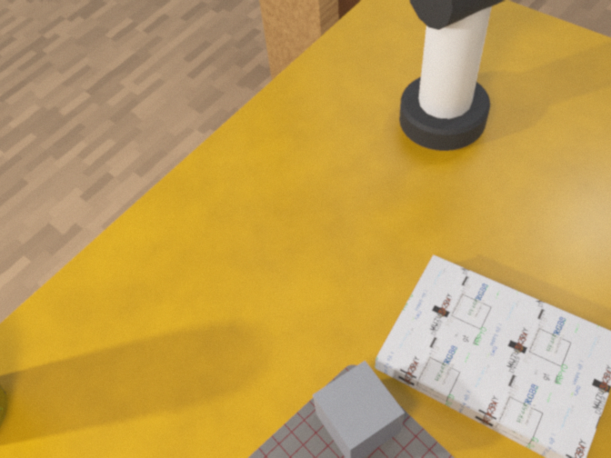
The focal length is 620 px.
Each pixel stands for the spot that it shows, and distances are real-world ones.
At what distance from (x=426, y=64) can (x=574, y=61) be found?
0.794ft

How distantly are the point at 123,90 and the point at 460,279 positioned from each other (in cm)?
180.6

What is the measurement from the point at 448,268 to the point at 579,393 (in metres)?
0.157

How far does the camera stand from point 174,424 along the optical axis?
1.864 feet

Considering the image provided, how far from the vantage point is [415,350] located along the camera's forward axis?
56.9cm

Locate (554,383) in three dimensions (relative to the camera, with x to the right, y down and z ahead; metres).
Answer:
(0.213, 0.133, 0.544)

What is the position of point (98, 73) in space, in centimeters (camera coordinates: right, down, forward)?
(-74.8, -56.4, 220.1)

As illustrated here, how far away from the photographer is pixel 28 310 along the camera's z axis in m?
0.647

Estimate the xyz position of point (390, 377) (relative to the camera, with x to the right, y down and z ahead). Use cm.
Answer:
(7.9, 13.8, 58.0)

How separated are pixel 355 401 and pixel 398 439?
0.067 metres

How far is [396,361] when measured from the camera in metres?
0.565

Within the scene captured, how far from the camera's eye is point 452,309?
1.934ft

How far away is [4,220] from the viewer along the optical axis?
6.095 ft

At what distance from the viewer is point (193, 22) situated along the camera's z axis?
2317 millimetres

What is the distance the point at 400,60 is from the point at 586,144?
0.250 meters

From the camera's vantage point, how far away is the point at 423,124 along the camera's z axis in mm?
704

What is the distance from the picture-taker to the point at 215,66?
216.8cm

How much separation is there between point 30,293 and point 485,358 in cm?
148.1
